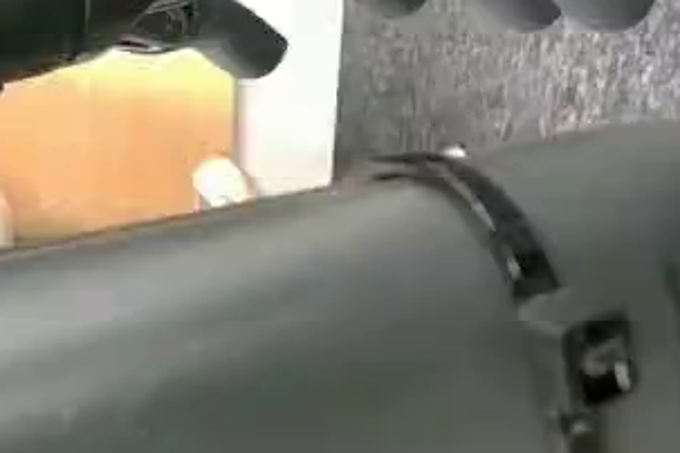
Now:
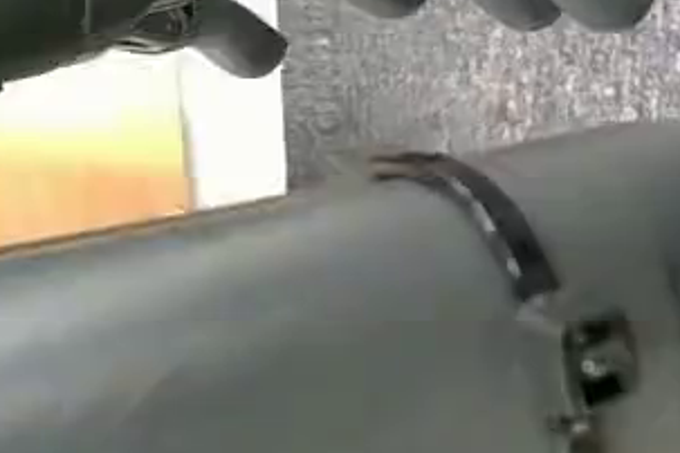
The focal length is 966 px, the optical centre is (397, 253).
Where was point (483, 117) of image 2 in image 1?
[549, 100]
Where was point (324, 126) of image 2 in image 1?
[382, 92]
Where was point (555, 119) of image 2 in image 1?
[625, 110]
